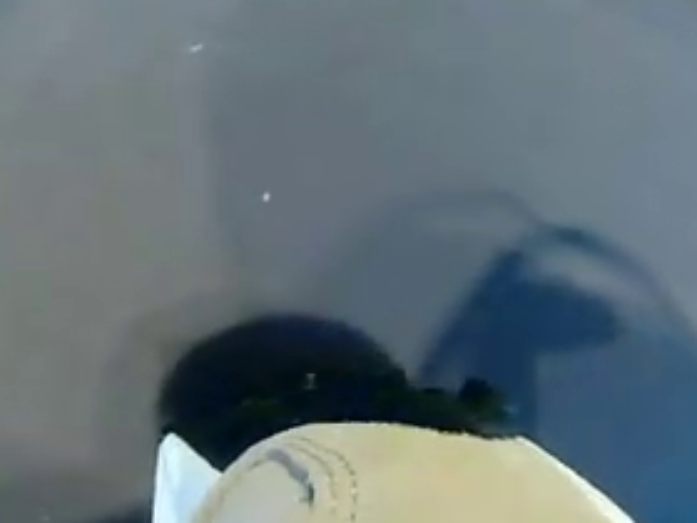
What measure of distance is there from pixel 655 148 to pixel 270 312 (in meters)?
0.17

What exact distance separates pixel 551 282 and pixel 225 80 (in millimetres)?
125

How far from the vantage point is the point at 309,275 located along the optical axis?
148 millimetres

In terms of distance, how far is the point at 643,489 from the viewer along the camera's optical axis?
0.15m

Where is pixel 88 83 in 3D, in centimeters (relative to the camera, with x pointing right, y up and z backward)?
(-8.7, 6.2, -15.2)

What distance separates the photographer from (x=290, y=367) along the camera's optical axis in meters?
0.14

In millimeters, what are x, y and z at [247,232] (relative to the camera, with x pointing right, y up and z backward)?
(-29, 9, -148)

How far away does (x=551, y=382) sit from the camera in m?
0.15

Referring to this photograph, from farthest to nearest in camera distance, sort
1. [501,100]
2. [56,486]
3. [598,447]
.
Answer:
[501,100] → [598,447] → [56,486]

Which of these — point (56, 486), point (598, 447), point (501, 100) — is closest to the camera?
point (56, 486)

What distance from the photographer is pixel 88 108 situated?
15.0cm

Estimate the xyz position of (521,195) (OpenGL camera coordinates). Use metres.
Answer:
(0.057, 0.023, -0.168)

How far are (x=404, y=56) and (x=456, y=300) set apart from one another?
0.290ft

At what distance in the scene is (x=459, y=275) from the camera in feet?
0.51

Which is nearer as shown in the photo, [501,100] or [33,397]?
[33,397]

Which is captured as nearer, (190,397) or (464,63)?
(190,397)

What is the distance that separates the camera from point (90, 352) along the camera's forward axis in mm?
132

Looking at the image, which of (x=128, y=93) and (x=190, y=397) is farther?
(x=128, y=93)

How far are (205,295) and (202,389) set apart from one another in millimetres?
26

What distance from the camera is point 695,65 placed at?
21.3cm

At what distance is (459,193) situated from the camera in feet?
0.54

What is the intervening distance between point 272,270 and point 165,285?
0.03 metres

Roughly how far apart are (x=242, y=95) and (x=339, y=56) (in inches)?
1.40
